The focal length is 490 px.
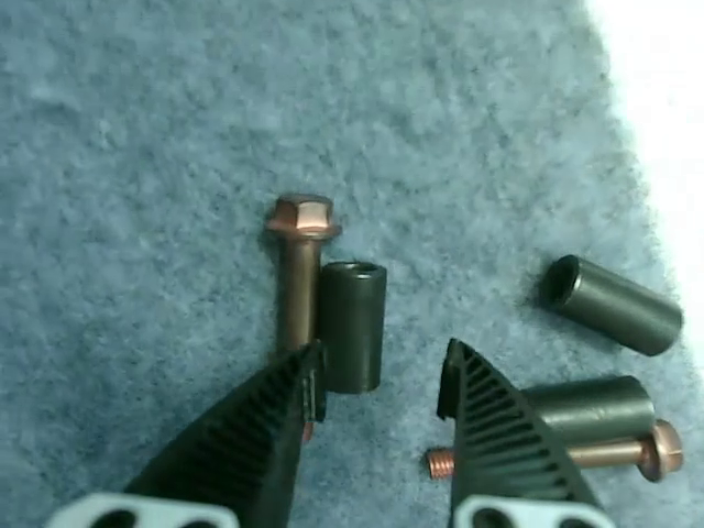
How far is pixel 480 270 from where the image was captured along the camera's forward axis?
14.7cm

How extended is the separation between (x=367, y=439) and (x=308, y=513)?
32 millimetres

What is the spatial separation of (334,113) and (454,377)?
7.7 cm

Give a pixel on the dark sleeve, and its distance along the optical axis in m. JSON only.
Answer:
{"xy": [352, 325], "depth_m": 0.134}

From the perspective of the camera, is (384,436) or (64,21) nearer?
(64,21)

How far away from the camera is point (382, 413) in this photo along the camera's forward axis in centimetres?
15.6

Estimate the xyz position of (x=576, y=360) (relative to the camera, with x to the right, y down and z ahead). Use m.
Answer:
(0.066, 0.029, 0.154)

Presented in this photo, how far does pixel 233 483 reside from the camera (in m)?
0.081

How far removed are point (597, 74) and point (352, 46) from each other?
6.8 centimetres

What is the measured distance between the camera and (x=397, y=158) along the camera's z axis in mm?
140

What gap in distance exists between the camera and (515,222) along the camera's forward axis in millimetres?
144

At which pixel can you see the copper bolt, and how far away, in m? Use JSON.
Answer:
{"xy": [300, 275], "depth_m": 0.137}

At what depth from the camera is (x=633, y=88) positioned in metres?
0.138

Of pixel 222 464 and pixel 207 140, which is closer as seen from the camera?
pixel 222 464

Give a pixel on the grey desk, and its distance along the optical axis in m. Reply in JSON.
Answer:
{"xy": [133, 132], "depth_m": 0.136}

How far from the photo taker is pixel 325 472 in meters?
0.159

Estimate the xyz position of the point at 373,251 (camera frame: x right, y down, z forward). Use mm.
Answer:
(3, -4, 145)

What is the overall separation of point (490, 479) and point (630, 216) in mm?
98

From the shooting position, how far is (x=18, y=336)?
0.147 metres

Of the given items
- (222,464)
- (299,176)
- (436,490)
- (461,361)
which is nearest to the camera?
(222,464)
